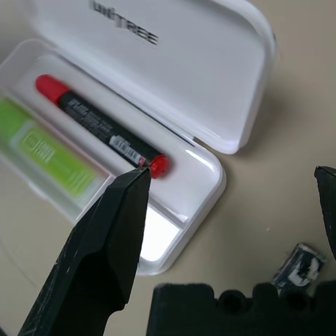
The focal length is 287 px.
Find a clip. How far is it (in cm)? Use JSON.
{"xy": [299, 267], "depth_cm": 16.6}
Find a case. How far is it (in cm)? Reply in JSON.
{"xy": [201, 189], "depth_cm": 18.4}
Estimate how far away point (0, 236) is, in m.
0.195
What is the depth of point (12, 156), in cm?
20.9
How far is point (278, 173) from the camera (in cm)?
18.6
